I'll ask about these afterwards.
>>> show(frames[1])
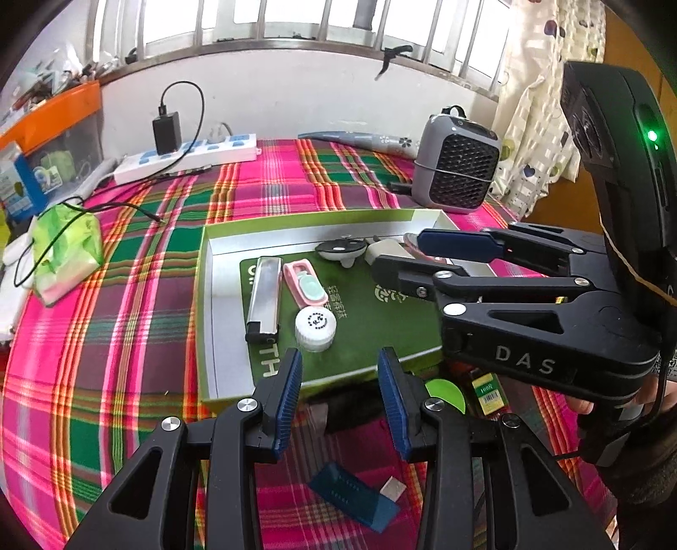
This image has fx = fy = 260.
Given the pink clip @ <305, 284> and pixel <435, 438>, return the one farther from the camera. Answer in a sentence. Given the pink clip @ <305, 284> and pixel <435, 438>, the farther one from the lens is the pink clip @ <305, 284>.
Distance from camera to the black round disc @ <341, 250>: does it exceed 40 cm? No
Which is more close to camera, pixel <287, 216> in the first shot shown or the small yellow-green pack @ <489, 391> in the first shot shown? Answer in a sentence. Of the two, pixel <287, 216> in the first shot shown and the small yellow-green pack @ <489, 391> in the first shot shown, the one nearest the camera is the small yellow-green pack @ <489, 391> in the first shot shown.
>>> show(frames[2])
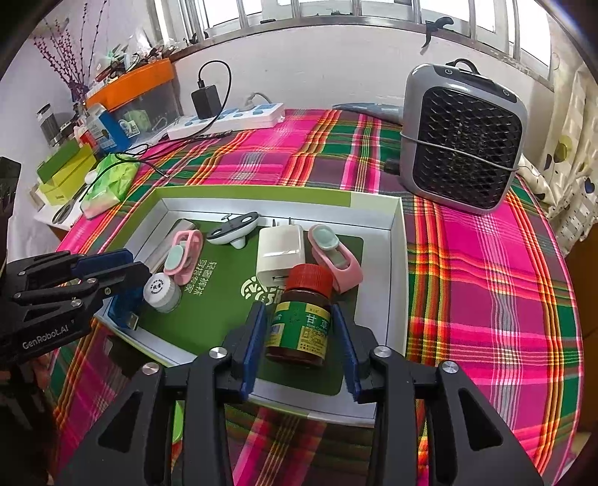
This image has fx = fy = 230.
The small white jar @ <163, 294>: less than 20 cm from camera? Yes
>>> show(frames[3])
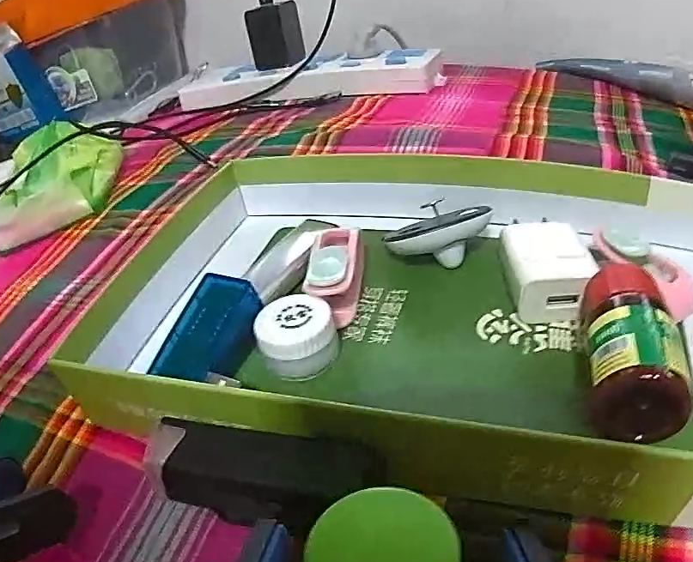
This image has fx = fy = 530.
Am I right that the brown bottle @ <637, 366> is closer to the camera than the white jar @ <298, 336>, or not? Yes
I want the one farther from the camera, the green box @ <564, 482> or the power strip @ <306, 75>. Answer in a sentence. Of the green box @ <564, 482> and the power strip @ <306, 75>, the one with the larger depth is the power strip.
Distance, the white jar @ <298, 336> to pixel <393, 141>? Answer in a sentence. Between the white jar @ <298, 336> and pixel <393, 141>, the distance is 20.2 cm.
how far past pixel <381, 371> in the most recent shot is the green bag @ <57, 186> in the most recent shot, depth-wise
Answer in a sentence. The depth offset of the green bag @ <57, 186> in the most recent shot relative to pixel <381, 371> in the most recent shot is 14.6 cm.
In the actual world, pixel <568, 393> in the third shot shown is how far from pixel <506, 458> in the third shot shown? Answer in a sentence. The 3D distance between pixel <568, 393> in the third shot shown and pixel <506, 458> in the third shot shown comes to 5.4 cm.
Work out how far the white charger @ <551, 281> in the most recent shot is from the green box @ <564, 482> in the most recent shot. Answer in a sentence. The estimated distance from the green box @ <564, 482> in the most recent shot to the white charger @ <551, 281> in the most recent shot is 7.9 cm.
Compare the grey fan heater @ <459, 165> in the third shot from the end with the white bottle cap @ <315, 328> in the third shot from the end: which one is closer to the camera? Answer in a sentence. In the depth comparison of the grey fan heater @ <459, 165> in the third shot from the end and the white bottle cap @ <315, 328> in the third shot from the end, the closer one is the white bottle cap.
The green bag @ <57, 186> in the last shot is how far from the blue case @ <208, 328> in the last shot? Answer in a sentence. The straight-line distance between the blue case @ <208, 328> in the last shot and the green bag @ <57, 186> in the last shot is 22.7 cm.
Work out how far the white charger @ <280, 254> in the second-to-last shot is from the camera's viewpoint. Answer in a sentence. The photo places the white charger @ <280, 254> in the second-to-last shot at a depth of 15.1 cm.
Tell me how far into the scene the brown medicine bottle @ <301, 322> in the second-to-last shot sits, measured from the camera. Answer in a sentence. The camera sees the brown medicine bottle @ <301, 322> in the second-to-last shot at a depth of 10.8 cm.
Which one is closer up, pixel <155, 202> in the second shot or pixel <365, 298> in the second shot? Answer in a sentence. Depth-wise, of pixel <155, 202> in the second shot and pixel <365, 298> in the second shot, the nearer is pixel <365, 298> in the second shot.
